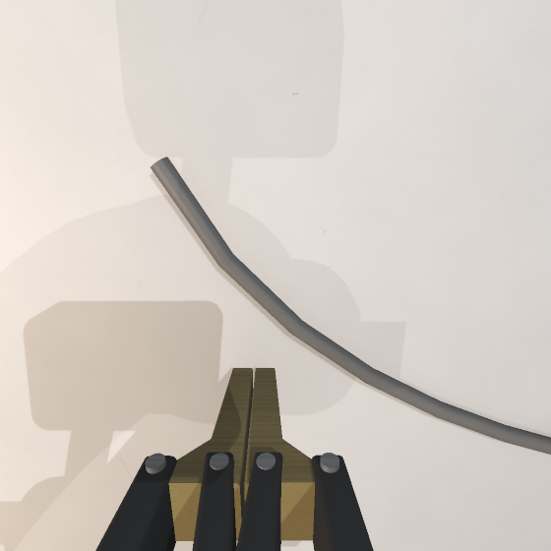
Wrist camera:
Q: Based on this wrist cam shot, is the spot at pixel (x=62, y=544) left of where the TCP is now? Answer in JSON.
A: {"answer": true}
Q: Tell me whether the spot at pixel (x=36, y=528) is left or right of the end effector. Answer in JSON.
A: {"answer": "left"}
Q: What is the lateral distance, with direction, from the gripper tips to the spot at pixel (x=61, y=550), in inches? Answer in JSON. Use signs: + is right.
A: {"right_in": -3.6}
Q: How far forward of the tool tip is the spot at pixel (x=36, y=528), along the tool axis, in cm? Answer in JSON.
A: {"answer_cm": 0.6}
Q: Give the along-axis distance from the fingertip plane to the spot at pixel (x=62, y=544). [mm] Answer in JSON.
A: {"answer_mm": 6}
